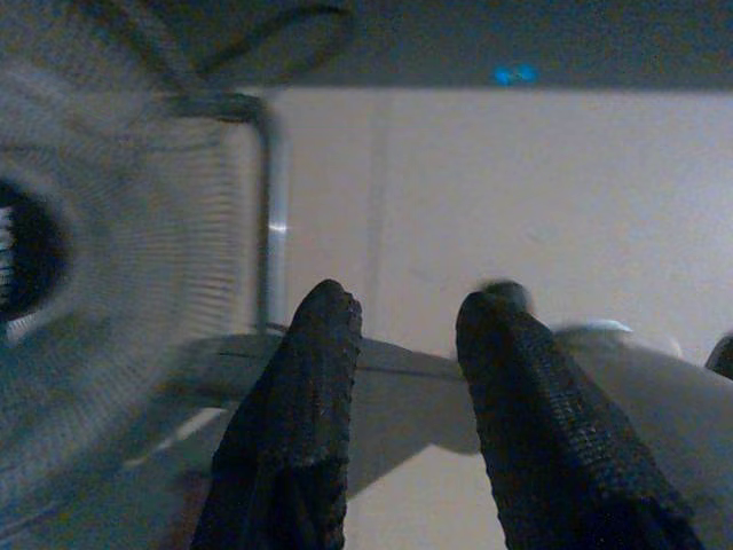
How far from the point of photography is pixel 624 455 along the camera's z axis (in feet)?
0.198

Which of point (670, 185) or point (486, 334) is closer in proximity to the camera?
point (486, 334)

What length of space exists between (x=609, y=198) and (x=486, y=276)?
0.595 feet

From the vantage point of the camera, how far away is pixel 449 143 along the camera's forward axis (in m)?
0.603

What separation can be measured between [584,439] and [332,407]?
3.5 centimetres

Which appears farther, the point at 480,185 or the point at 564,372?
the point at 480,185

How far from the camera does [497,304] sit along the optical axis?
9.0 cm

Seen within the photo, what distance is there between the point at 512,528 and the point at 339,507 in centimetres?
2.7

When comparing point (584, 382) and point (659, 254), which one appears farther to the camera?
point (659, 254)

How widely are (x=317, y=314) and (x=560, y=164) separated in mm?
575

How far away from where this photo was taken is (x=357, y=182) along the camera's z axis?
0.621 meters

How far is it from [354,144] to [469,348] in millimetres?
561

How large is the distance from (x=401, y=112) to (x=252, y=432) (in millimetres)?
599

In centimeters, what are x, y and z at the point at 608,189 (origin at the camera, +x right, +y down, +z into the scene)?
(30.1, -11.2, 57.4)

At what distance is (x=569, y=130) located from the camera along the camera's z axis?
578 millimetres

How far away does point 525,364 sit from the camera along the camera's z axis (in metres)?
0.072

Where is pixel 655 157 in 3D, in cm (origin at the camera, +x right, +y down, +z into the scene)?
(35.5, -15.1, 56.4)

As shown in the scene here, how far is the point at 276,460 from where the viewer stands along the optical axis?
0.061 m

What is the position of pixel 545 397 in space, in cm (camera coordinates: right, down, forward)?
(2.6, 1.7, 6.7)

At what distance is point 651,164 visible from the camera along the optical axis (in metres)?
0.565

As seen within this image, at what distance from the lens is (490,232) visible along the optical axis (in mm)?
599
